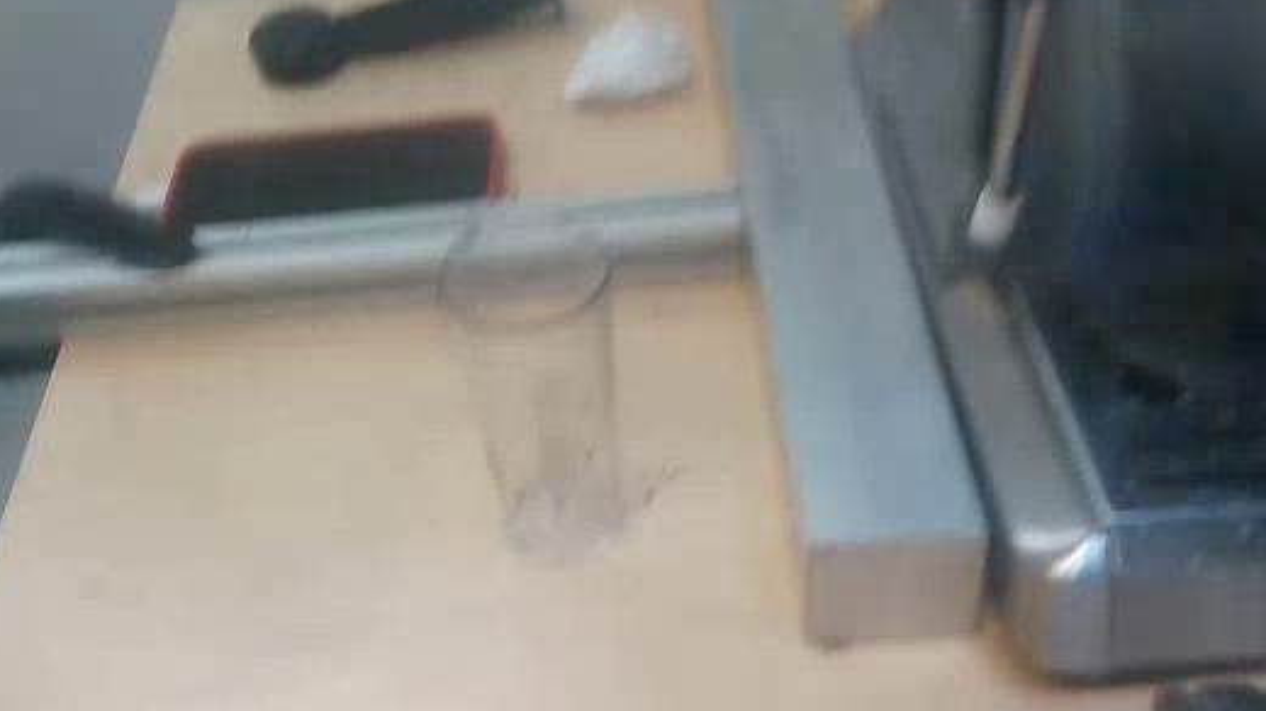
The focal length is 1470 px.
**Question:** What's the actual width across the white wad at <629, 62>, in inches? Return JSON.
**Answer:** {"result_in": 1.9}

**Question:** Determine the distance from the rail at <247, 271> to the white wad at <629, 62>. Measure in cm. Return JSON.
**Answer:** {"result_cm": 20.8}

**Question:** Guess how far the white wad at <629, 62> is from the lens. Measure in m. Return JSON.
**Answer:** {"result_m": 0.671}

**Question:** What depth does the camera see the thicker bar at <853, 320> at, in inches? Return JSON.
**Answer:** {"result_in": 19.3}

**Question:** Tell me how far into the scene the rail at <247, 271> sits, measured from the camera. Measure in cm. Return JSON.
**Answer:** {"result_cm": 58.8}

